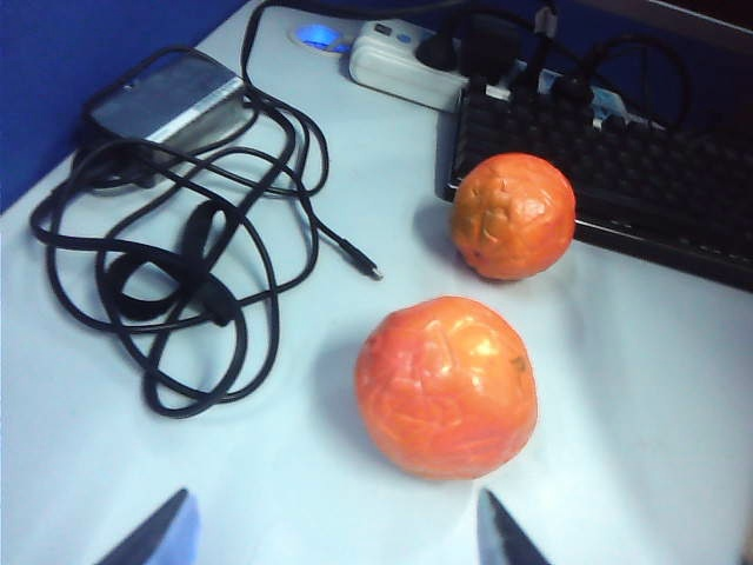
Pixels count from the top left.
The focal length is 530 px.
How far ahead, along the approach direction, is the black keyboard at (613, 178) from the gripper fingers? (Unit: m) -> Looking down the gripper's axis, the fingertips are behind the black keyboard at (613, 178) by 0.328m.
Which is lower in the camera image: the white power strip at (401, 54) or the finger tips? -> The finger tips are lower in the camera image.
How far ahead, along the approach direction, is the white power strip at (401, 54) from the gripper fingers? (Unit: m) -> Looking down the gripper's axis, the fingertips are behind the white power strip at (401, 54) by 0.443m.
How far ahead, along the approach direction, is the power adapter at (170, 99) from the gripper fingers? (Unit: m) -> Looking down the gripper's axis, the fingertips are behind the power adapter at (170, 99) by 0.281m.
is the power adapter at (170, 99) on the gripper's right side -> no
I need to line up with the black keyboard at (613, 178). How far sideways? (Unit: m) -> The arm's lateral step to align the jaws with the black keyboard at (613, 178) is 0.177m to the right.
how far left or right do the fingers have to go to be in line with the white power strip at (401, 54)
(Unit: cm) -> In the left-right direction, the white power strip at (401, 54) is displaced from the claw by 1.8cm to the right.
